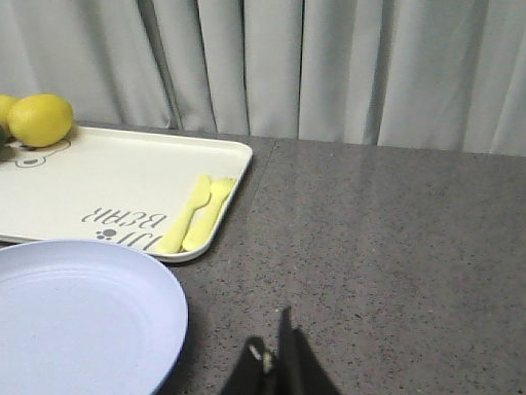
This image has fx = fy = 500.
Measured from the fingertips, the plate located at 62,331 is 13.0 in away.
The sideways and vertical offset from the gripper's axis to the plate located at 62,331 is 6.5 in left and 5.5 in down.
